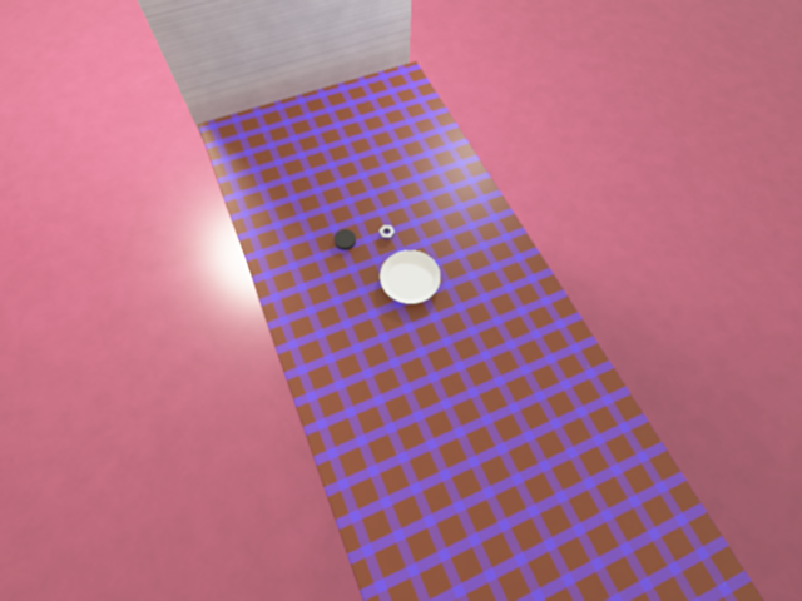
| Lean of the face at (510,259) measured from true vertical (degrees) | 90 |
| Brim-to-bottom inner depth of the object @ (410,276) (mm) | 14 |
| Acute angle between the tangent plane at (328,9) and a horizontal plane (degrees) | 90 |
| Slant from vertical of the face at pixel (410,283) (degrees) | 90 |
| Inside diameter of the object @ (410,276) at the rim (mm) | 112 |
